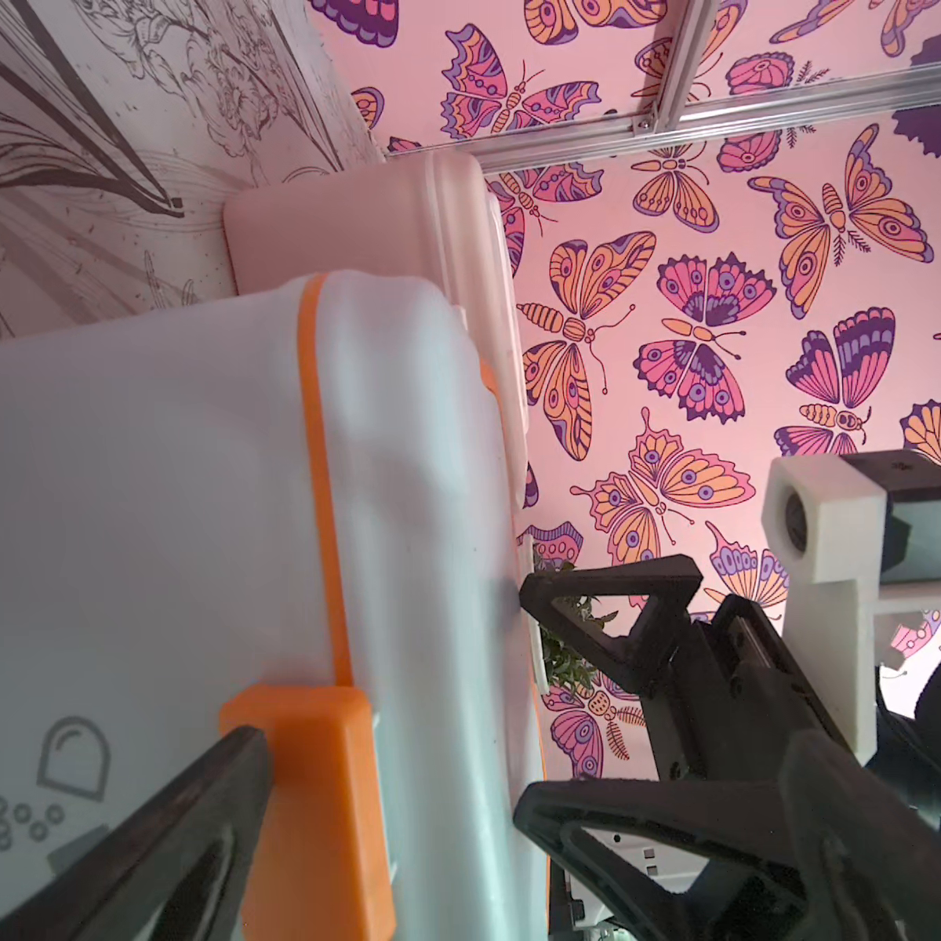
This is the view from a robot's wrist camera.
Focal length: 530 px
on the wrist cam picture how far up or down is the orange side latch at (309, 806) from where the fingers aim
0.8 centimeters down.
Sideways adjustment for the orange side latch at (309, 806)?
Best guess: 4.1 centimeters to the left.
